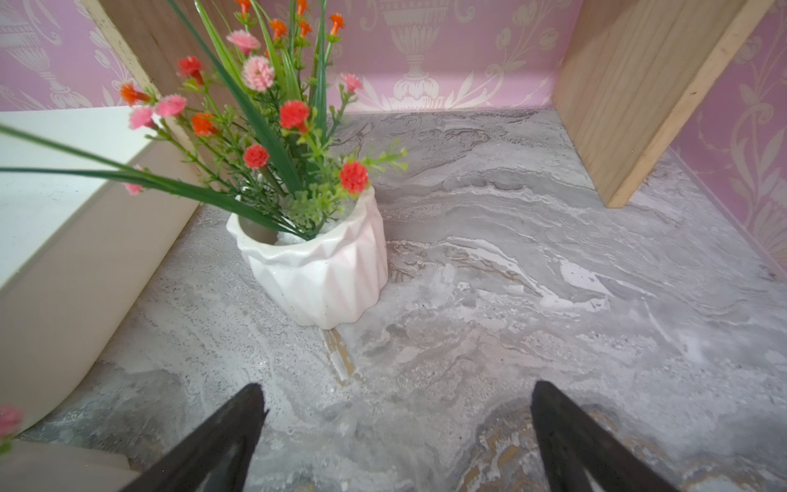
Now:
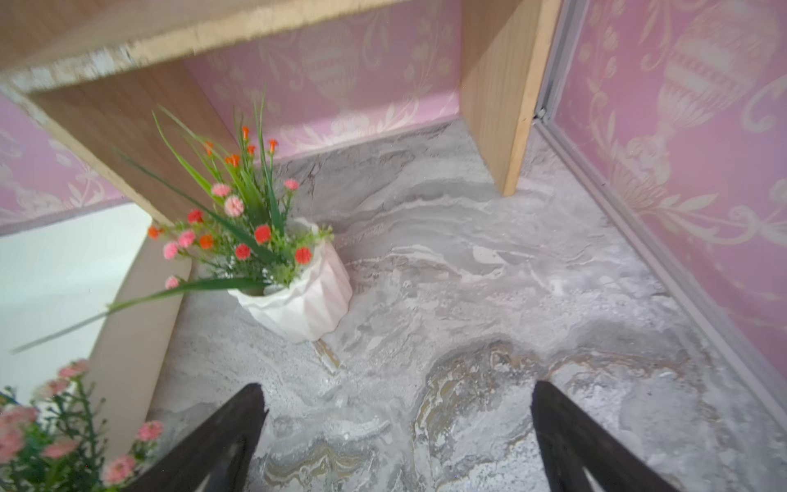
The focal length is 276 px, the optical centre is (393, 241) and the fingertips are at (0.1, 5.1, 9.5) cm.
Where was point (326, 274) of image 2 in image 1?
[366, 240]
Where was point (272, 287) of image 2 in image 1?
[288, 236]
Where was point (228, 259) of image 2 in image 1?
[232, 170]
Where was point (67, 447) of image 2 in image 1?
out of view
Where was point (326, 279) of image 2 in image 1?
[364, 247]
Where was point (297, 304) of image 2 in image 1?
[317, 270]
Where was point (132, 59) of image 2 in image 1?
out of view
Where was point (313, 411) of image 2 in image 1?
[304, 430]
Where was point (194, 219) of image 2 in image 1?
[188, 70]
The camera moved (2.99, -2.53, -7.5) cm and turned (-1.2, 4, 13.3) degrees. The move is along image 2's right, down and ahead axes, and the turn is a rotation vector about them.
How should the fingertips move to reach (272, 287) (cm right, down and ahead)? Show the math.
Match in image 1: (288, 236)
Lens distortion: small, but non-square pixels can throw off triangulation
Depth by eye ≈ 22.7 cm
Right of the camera ≈ -10.0 cm
Down from the camera ≈ 3.5 cm
From the fingertips = (right, down, depth) - fingertips = (-10.0, 3.5, 22.7) - (0.1, 5.1, 9.5) = (-10.1, -1.6, 13.2) cm
Is that point where the fingertips would close? no
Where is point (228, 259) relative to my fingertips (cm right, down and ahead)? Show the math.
Match in image 1: (232, 170)
Lens distortion: small, but non-square pixels can throw off triangulation
Depth by eye ≈ 19.3 cm
Right of the camera = (x - centre x) · depth / focal length = (228 - 393) · 19.3 / 276 = -11.5 cm
Down from the camera = (y - centre y) · depth / focal length = (259 - 241) · 19.3 / 276 = 1.3 cm
From the fingertips = (right, down, depth) - fingertips = (-11.5, 1.3, 19.3) - (0.1, 5.1, 9.5) = (-11.6, -3.8, 9.8) cm
Is that point where the fingertips would close? no
